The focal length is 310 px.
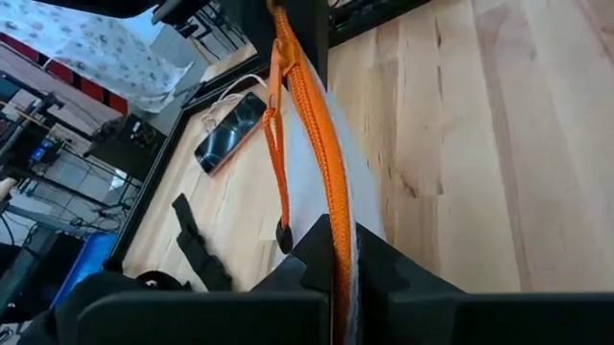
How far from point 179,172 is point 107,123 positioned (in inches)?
94.95

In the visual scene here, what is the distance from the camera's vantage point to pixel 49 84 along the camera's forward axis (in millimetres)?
2849

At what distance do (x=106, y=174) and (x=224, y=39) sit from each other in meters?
2.659

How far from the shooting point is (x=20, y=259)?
2.086 meters

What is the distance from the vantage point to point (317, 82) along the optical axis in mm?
110

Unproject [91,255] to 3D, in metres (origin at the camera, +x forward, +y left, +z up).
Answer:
(1.436, 1.018, -0.374)

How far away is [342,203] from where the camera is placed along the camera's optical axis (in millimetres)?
88

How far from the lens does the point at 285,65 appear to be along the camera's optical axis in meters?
0.112

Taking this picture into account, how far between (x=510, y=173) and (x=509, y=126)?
0.046 meters

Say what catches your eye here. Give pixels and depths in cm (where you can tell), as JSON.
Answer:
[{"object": "orange zipper band", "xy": [321, 144]}, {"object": "phone", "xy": [231, 135], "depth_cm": 50.8}, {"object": "strap", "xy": [197, 243], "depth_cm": 41.1}]

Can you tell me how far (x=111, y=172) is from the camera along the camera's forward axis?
10.187 ft

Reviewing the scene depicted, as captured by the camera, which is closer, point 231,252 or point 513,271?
point 513,271

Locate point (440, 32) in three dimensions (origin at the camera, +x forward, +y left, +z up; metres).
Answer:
(0.372, -0.158, 0.173)

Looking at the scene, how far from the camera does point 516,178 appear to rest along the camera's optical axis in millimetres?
237

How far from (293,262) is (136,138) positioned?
2.612 m

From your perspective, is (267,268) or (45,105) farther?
(45,105)

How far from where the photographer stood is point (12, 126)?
2248 mm

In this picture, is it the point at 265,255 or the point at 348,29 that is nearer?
the point at 265,255
